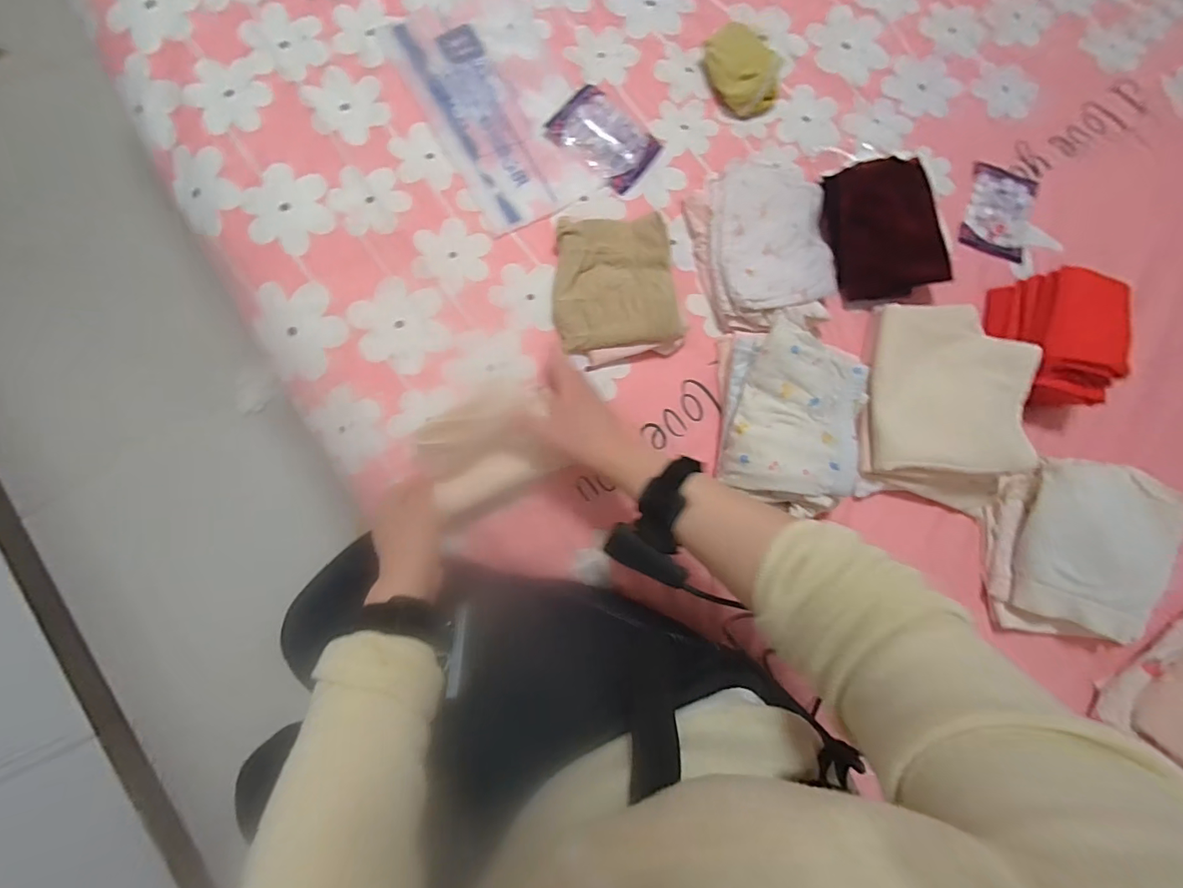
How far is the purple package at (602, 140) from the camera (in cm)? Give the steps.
Endpoints: (562, 104), (646, 171)
Physical span: about 11.6 cm
Apparent span = sqrt((646 - 562)^2 + (171 - 104)^2) = 107 px
Focal length: about 500 px
Depth = focal length * physical span / apparent span = 500 * 11.6 / 107 = 54.2 cm
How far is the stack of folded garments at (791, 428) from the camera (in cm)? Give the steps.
Endpoints: (791, 321), (792, 514)
Physical span: about 19.1 cm
Apparent span = sqrt((792 - 791)^2 + (514 - 321)^2) = 193 px
Depth = focal length * physical span / apparent span = 500 * 19.1 / 193 = 49.5 cm
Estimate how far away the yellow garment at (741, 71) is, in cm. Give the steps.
Endpoints: (741, 23), (741, 120)
Physical span: about 10.8 cm
Apparent span = 120 - 23 = 97 px
Depth = focal length * physical span / apparent span = 500 * 10.8 / 97 = 55.7 cm
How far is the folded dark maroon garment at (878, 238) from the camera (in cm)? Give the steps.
Endpoints: (861, 161), (898, 299)
Physical span: about 15.7 cm
Apparent span = sqrt((898 - 861)^2 + (299 - 161)^2) = 143 px
Depth = focal length * physical span / apparent span = 500 * 15.7 / 143 = 54.9 cm
